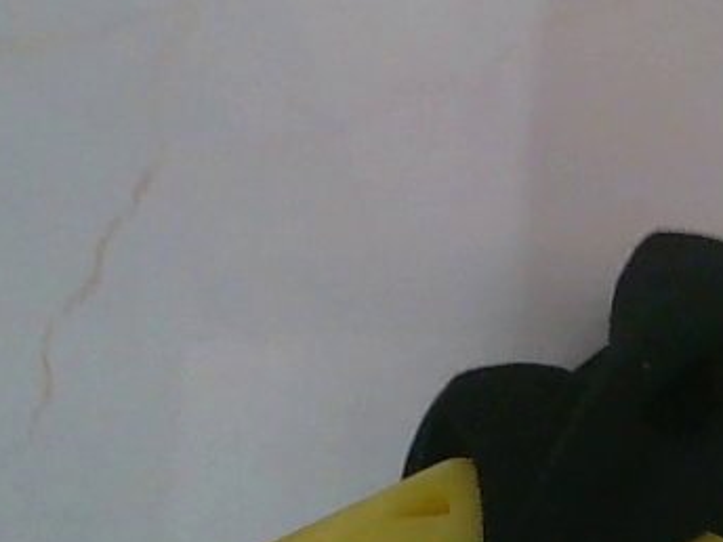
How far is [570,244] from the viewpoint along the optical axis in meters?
0.278

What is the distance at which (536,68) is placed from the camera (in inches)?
11.64

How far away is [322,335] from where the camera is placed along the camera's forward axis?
281 mm

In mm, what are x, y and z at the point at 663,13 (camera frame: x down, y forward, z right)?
(-98, 295, 114)

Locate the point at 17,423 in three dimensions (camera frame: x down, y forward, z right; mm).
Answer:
(48, 287, -108)

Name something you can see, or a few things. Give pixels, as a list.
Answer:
- black fabric (694, 366)

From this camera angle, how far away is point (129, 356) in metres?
0.288

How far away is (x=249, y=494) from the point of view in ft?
0.892

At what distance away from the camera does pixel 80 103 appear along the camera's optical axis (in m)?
0.315

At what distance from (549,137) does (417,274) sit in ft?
0.225

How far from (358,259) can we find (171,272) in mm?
64

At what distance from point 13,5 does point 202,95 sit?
0.086 m

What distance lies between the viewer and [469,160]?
0.290 metres

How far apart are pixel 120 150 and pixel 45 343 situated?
0.071 m

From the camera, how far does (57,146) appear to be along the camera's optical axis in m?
0.312

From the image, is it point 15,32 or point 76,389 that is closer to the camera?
point 76,389
